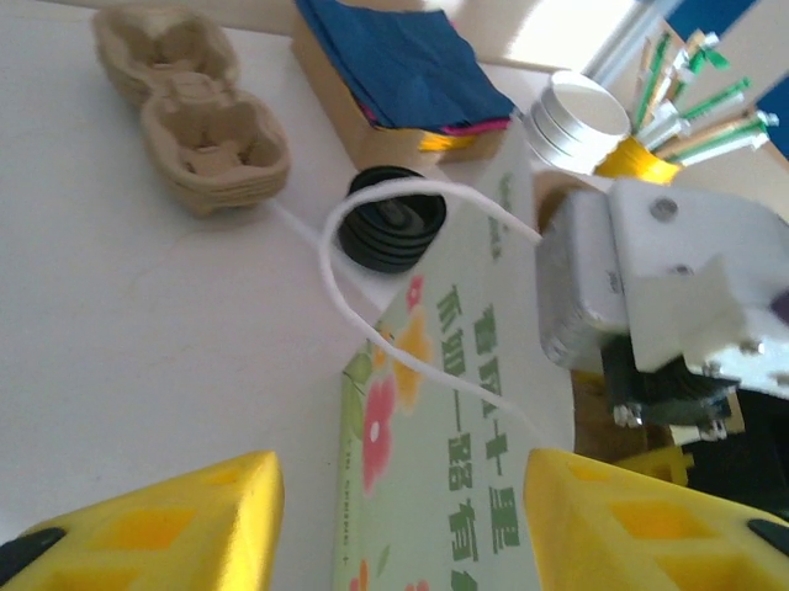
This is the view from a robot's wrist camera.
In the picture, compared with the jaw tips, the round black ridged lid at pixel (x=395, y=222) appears higher.
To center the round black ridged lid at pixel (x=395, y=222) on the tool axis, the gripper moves 0.4 centimeters left and 5.6 centimeters down.
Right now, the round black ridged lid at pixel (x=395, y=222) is 35.1 centimeters from the gripper tips.
